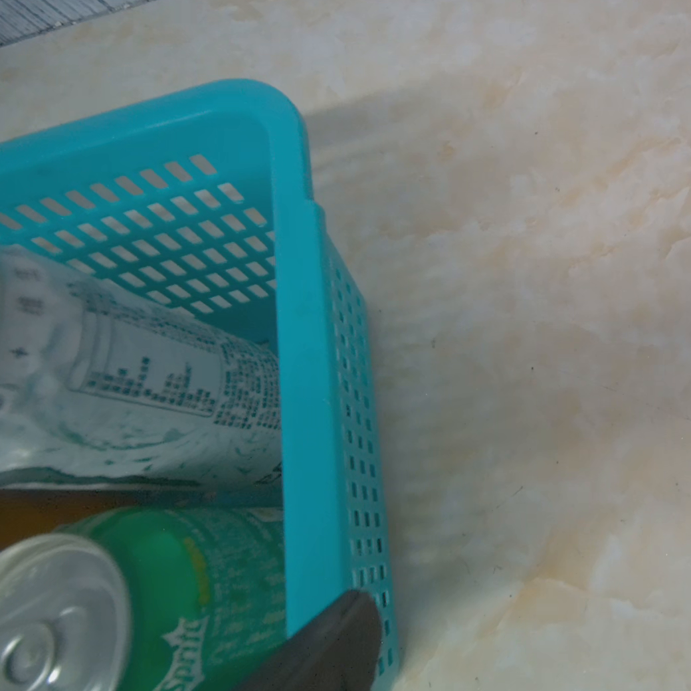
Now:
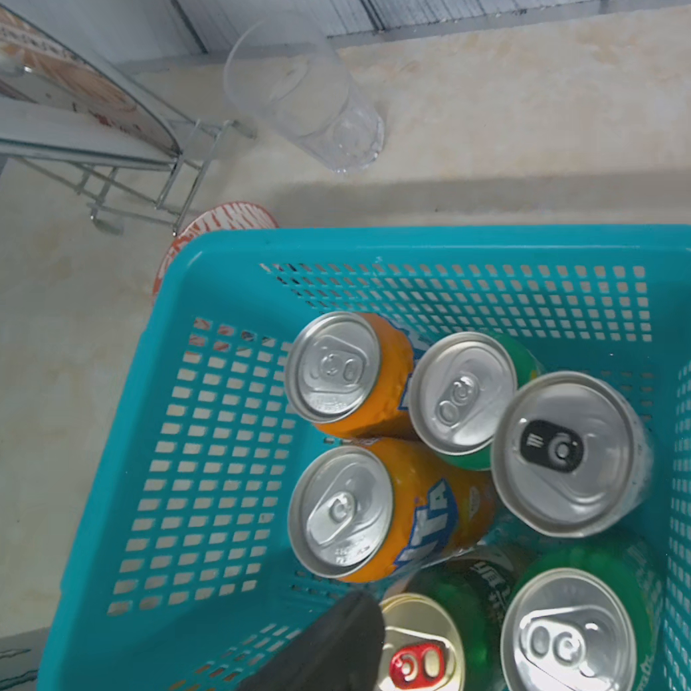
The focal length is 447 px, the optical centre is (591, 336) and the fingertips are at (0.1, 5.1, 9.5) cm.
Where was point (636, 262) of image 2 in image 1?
[187, 150]
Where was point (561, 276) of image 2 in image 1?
[113, 203]
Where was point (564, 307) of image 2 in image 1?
[169, 257]
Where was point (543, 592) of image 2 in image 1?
[1, 596]
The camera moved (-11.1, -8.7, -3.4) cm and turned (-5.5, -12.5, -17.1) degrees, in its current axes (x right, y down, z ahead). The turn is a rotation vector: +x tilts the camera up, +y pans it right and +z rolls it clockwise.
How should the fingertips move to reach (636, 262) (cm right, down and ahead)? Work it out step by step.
Same point in image 1: (187, 150)
Lens distortion: small
Corrected for the turn = (187, 150) rotated by (5.5, 12.5, 17.1) degrees = (388, 39)
Disparity in x = 388 - 636 = -248 px
Pixels from centre = 388 - 591 = -203 px
Depth = (focal length * move right - pixels from centre * move ahead) / disparity = (447 * (-11.1) - (-203) * (-3.4)) / (-248) = (-4961.7 - 690.2) / (-248) = -5651.9 / (-248) = 22.8 cm
Right of the camera: about 2.3 cm
Down from the camera: about -3.5 cm
Offset = (right, down, depth) - fingertips = (2.3, -3.5, 22.8) - (0.1, 5.1, 9.5) = (2.2, -8.6, 13.3) cm
Between the fingers? no
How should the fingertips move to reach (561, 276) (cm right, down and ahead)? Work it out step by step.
Same point in image 1: (113, 203)
Lens distortion: small
Corrected for the turn = (113, 203) rotated by (5.5, 12.5, 17.1) degrees = (323, 76)
Disparity in x = 323 - 561 = -238 px
Pixels from centre = 323 - 591 = -268 px
Depth = (focal length * move right - pixels from centre * move ahead) / disparity = (447 * (-11.1) - (-268) * (-3.4)) / (-238) = (-4961.7 - 911.2) / (-238) = -5872.9 / (-238) = 24.7 cm
Right of the camera: about -1.6 cm
Down from the camera: about -3.1 cm
Offset = (right, down, depth) - fingertips = (-1.6, -3.1, 24.7) - (0.1, 5.1, 9.5) = (-1.7, -8.2, 15.2) cm
Between the fingers? no
